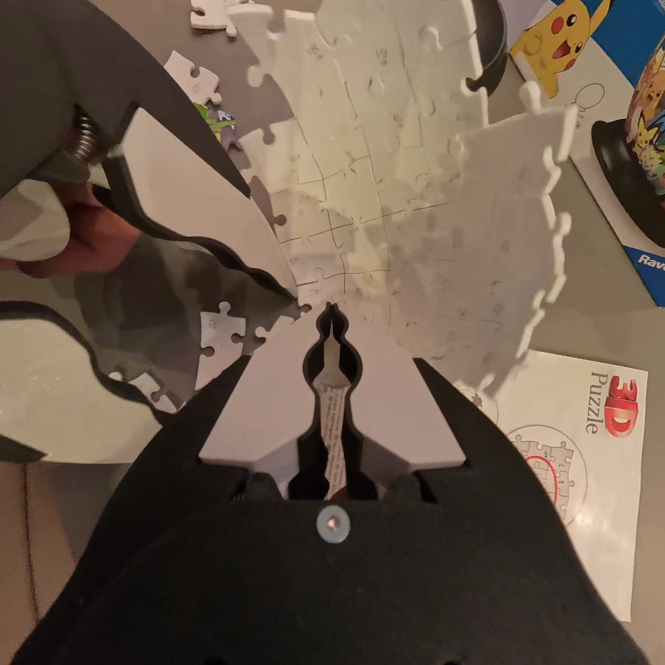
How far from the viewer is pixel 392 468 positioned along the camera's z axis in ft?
0.218

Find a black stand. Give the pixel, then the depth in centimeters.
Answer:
(493, 47), 16.4 centimeters

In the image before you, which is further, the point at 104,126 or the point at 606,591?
the point at 606,591

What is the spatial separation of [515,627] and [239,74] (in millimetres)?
237

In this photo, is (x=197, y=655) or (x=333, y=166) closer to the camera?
(x=197, y=655)

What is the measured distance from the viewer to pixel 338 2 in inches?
3.37

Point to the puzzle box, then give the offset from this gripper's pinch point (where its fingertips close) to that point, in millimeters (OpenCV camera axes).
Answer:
[593,43], offset (134, -134, -9)

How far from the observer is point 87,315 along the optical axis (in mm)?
144

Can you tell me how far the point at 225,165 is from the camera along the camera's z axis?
0.320 ft

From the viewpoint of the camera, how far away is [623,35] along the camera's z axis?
0.441ft

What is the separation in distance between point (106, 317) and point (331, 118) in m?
0.145

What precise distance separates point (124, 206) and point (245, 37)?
7.2cm

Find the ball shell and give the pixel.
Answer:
(396, 201)

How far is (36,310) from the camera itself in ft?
0.234

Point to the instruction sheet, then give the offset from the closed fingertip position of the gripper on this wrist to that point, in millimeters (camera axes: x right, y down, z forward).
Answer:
(583, 467), offset (151, 97, 16)

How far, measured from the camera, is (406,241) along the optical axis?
127 millimetres

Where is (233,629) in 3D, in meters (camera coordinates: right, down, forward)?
(-0.014, 0.041, 0.039)

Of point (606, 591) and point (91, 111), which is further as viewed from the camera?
point (606, 591)

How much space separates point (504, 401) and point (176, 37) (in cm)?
28.1

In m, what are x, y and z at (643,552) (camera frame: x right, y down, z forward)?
(0.189, 0.134, 0.170)

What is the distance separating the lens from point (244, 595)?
1.63 inches
